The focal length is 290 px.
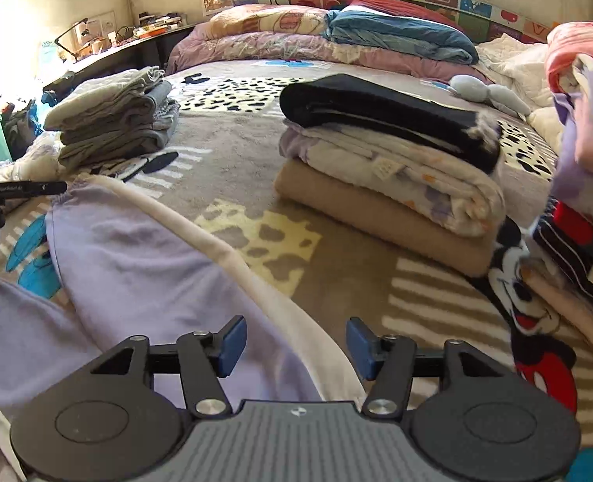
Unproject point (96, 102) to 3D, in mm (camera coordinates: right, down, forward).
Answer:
(-353, -252, 385)

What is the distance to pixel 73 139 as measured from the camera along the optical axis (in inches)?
16.79

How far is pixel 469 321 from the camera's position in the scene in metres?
0.21

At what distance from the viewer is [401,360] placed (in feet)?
0.25

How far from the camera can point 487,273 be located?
0.813ft

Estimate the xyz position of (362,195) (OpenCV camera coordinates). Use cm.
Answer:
(6.5, -4.4, 27.9)

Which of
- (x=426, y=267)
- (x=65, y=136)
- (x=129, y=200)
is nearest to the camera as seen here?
(x=426, y=267)

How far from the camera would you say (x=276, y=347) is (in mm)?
191

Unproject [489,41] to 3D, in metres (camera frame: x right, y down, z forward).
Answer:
(0.932, -0.983, 0.926)

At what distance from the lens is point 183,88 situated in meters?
0.79

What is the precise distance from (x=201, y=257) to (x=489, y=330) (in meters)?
0.27

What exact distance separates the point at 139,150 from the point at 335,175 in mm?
381

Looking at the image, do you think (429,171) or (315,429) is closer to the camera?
(315,429)

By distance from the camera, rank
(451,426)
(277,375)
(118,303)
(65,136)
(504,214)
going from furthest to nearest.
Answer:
(65,136), (118,303), (504,214), (277,375), (451,426)

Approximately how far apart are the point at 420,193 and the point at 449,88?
667 millimetres

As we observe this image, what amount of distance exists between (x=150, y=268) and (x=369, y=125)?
9.84 inches

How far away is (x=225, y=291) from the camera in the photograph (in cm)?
23.3

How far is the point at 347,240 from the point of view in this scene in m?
0.29

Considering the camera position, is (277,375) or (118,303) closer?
(277,375)

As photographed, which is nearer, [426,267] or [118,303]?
[118,303]

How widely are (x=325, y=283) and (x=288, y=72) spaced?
0.78 meters

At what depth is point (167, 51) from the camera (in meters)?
1.51

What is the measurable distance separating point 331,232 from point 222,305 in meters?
0.13
